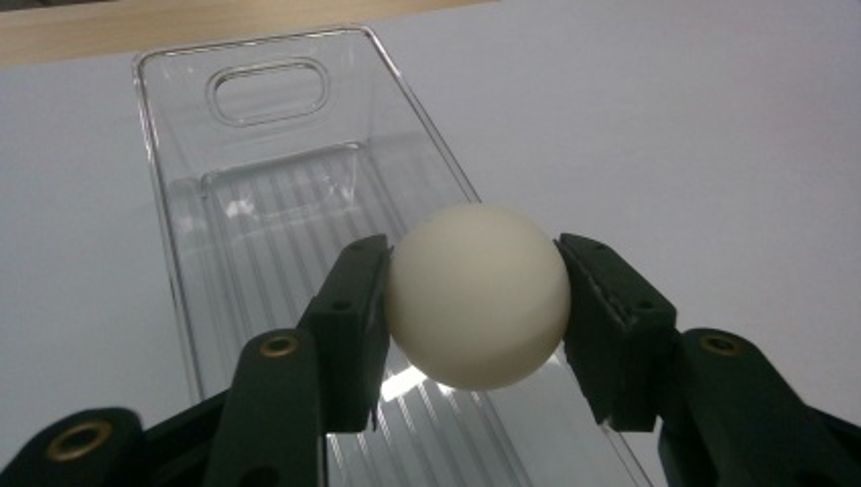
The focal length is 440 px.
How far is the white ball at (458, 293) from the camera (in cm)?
8.5
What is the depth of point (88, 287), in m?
0.198
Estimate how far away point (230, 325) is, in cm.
19.6
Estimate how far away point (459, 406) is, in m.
0.190
